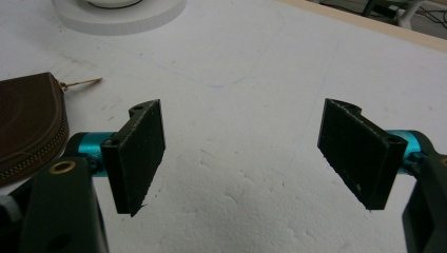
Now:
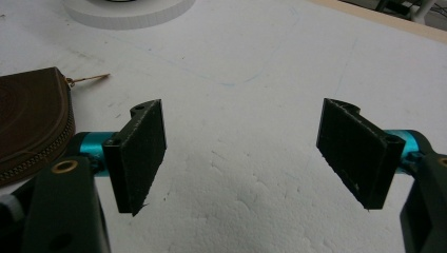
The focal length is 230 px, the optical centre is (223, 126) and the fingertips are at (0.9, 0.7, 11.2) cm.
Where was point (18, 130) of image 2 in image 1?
[13, 132]
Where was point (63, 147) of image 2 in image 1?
[58, 148]
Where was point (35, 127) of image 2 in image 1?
[30, 129]
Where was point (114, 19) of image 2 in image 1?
[106, 25]
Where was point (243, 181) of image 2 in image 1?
[230, 177]
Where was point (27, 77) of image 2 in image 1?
[22, 82]
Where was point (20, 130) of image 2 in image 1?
[15, 132]
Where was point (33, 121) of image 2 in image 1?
[28, 124]
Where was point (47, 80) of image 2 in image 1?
[42, 85]
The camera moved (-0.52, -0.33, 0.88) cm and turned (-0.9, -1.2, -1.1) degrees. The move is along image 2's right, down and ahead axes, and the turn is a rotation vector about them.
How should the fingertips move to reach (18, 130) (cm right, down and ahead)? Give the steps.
In image 1: (13, 132)
Lens distortion: small
Corrected for the turn = (13, 132) rotated by (0.9, 1.2, 1.1) degrees = (22, 124)
Disparity in y = 124 - 130 = -6 px, too small to triangulate
Estimated depth ≈ 14.4 cm
Right of the camera ≈ -13.0 cm
Down from the camera ≈ 0.3 cm
Offset = (right, down, depth) - fingertips = (-13.0, 0.3, 14.4) - (0.9, 0.7, 11.2) = (-13.9, -0.4, 3.2) cm
If I closed now, would that point be between the fingertips? no
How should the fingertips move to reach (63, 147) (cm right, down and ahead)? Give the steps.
In image 1: (58, 148)
Lens distortion: small
Corrected for the turn = (58, 148) rotated by (0.9, 1.2, 1.1) degrees = (65, 141)
Disparity in y = 141 - 147 = -6 px, too small to triangulate
Estimated depth ≈ 15.9 cm
Right of the camera = (x - centre x) * depth / focal length = (63 - 223) * 15.9 / 230 = -11.1 cm
Down from the camera = (y - centre y) * depth / focal length = (147 - 126) * 15.9 / 230 = 1.5 cm
Offset = (right, down, depth) - fingertips = (-11.1, 1.5, 15.9) - (0.9, 0.7, 11.2) = (-12.0, 0.8, 4.7) cm
If I closed now, would that point be between the fingertips? no
